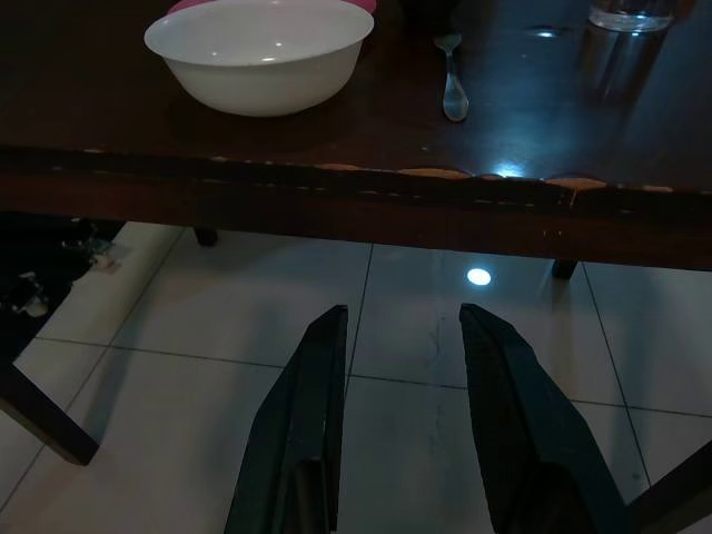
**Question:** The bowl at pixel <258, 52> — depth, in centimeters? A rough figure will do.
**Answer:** ~36cm

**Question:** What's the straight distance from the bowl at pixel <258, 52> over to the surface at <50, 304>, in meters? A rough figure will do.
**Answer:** ~1.09m

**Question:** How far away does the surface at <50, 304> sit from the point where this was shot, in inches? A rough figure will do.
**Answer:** ~46in

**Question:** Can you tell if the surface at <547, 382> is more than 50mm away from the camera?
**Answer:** Yes

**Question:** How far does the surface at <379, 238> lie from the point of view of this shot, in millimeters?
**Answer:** ~266mm

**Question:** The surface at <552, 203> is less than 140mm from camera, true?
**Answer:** No

